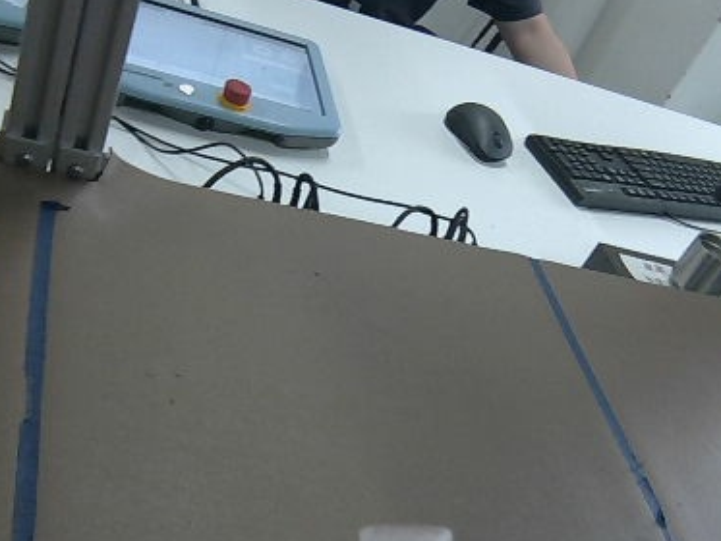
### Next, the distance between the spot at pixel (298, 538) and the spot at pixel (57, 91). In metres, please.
0.311 m

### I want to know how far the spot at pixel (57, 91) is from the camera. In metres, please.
0.561 m

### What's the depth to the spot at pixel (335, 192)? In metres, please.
0.945 m

